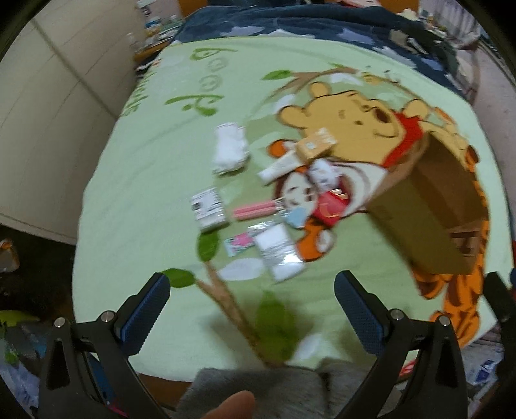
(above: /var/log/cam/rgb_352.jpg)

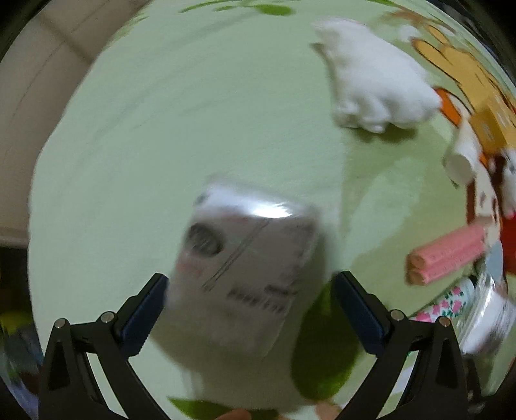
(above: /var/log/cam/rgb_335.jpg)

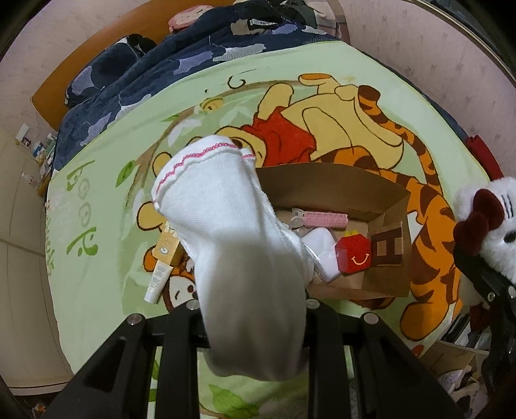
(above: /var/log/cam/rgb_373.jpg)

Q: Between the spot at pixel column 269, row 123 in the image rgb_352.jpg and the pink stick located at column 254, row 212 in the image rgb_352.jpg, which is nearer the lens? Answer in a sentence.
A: It looks like the pink stick located at column 254, row 212 in the image rgb_352.jpg is nearer.
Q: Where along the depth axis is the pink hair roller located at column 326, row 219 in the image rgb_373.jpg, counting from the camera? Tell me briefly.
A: Roughly 34.0 cm.
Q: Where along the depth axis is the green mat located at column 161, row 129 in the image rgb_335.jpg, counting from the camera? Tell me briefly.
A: Approximately 13.5 cm.
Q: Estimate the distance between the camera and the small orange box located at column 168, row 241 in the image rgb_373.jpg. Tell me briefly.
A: Roughly 36.3 cm.
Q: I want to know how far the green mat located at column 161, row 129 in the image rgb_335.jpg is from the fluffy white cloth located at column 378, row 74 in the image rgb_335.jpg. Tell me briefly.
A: Looks like 15.8 cm.
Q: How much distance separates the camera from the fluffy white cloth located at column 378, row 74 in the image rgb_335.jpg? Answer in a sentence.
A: I'd estimate 7.7 cm.
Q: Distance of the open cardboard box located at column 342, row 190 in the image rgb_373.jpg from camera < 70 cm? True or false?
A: True
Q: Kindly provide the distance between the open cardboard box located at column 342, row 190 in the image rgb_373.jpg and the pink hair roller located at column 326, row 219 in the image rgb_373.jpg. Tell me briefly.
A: Close to 8.2 cm.
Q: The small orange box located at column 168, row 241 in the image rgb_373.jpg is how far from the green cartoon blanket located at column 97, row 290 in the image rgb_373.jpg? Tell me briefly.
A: Approximately 30.0 cm.
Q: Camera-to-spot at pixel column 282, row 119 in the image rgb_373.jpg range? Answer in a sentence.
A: I'd estimate 46.9 cm.
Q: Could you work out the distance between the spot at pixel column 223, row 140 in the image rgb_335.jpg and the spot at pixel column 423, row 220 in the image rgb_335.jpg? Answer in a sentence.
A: I'd say 14.7 cm.
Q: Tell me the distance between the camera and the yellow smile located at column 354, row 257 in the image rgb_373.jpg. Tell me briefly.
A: Roughly 28.6 cm.
